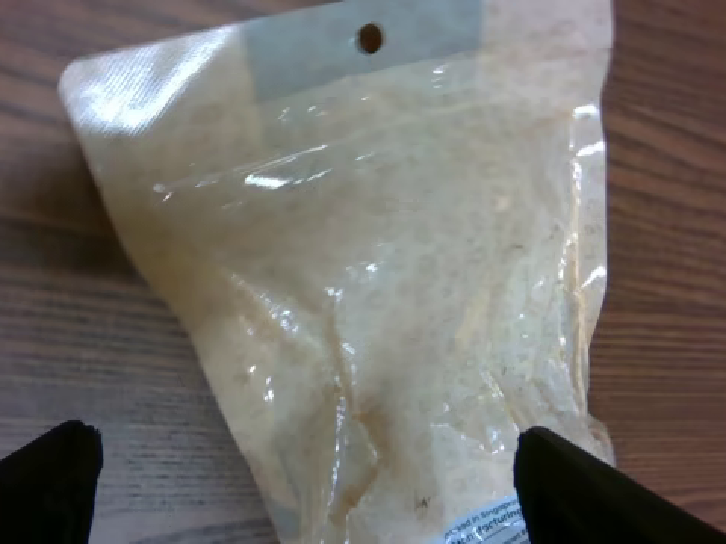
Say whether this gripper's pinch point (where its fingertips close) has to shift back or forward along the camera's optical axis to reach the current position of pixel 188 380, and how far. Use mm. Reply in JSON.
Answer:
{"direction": "forward", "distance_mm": 57}

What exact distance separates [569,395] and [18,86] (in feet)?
0.70

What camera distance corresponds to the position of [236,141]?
141 millimetres

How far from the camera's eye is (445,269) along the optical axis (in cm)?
17.2

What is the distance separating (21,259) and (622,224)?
0.21 meters

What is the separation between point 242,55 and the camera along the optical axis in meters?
0.14

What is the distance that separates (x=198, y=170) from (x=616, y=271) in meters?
0.17

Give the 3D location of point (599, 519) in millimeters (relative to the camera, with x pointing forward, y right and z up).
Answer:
(74, 34, -36)

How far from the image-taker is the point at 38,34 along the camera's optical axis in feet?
0.39

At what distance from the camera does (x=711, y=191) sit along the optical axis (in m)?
0.22

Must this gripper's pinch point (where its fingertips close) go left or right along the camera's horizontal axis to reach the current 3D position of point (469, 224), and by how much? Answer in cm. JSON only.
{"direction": "right", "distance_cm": 4.5}

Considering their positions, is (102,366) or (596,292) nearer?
(102,366)

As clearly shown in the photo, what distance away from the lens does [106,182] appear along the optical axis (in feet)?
0.43

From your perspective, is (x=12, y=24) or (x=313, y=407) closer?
(x=12, y=24)

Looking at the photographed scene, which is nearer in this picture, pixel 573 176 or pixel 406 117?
pixel 406 117

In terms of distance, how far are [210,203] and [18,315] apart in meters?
0.06

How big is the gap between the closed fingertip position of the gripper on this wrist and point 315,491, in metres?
0.09

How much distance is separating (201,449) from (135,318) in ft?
0.16

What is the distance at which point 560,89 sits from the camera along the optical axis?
0.588 feet

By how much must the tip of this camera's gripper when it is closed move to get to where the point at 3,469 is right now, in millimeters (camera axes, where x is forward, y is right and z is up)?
(-29, -43, 6)

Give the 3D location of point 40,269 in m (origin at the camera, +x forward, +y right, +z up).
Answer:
(0.129, -0.090, 0.001)

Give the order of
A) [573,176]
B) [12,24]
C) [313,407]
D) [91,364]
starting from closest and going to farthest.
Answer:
[12,24], [91,364], [313,407], [573,176]

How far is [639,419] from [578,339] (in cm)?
6.7

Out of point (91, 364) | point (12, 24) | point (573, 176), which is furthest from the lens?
point (573, 176)

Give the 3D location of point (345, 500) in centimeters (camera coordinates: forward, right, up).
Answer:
(17.3, -0.6, -8.1)

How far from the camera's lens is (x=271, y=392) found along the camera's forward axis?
0.16 m

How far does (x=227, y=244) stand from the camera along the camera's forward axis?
0.479ft
